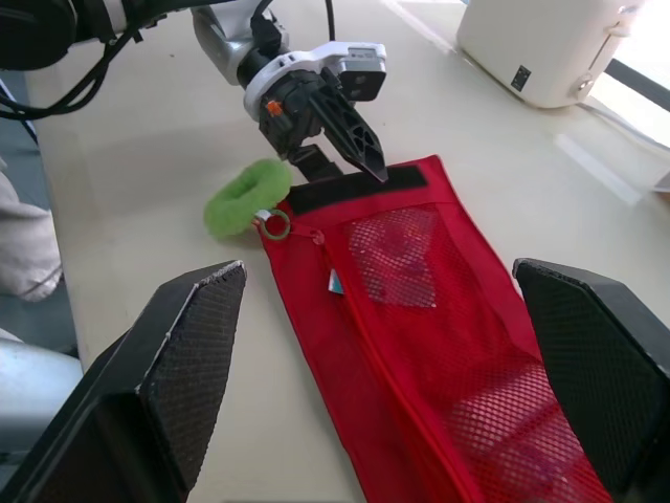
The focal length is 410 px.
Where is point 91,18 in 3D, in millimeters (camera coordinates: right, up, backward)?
(-165, 156, -272)

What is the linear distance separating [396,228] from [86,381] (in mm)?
311

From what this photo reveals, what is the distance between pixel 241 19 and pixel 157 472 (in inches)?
13.61

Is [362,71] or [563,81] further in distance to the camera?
[563,81]

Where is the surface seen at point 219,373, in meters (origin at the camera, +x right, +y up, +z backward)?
(-0.024, -0.025, -0.082)

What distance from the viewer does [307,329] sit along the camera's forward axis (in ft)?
0.959

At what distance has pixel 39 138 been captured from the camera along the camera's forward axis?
1.210ft

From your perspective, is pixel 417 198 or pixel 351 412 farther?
pixel 417 198

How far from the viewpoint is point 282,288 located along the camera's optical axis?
0.311 metres

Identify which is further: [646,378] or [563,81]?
[563,81]

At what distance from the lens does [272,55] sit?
13.15 inches

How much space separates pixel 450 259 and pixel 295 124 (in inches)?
6.75

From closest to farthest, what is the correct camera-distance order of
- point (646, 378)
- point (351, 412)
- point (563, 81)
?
1. point (646, 378)
2. point (351, 412)
3. point (563, 81)

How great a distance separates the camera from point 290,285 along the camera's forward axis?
0.312m

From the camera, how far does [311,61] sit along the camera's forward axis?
1.056 ft

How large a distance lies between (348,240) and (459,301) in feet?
0.331

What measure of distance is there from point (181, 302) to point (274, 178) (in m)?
0.272

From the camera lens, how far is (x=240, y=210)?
32.7cm

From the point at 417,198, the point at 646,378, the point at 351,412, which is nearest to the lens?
the point at 646,378

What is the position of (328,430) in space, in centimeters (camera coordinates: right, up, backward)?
(-0.5, -11.1, -25.2)

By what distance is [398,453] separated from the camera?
0.243 m

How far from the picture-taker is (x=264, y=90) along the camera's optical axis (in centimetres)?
31.7

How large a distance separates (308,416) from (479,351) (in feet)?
0.434
